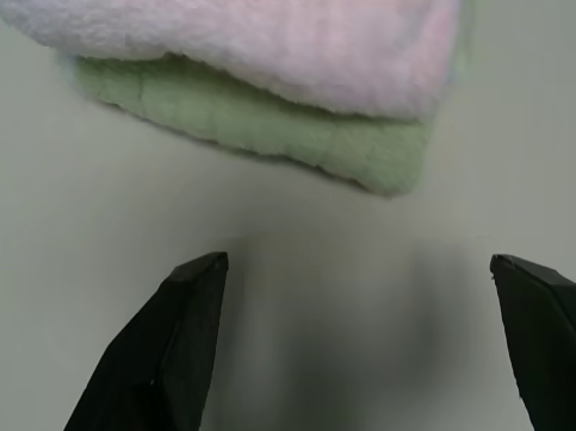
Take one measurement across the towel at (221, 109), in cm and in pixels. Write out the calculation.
Physical size: about 12.6 cm
Edge pixels: (73, 70), (421, 163)
Apparent size = sqrt((421 - 73)^2 + (163 - 70)^2) = 360 px
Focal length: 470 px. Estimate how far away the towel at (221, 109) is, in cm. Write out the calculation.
Depth = focal length * physical size / apparent size = 470 * 12.6 / 360 = 16.4 cm
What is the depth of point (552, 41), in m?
0.213
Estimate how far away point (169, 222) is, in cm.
17.5
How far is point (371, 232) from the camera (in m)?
0.183
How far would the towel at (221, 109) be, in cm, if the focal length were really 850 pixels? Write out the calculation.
Depth = focal length * physical size / apparent size = 850 * 12.6 / 360 = 29.8 cm
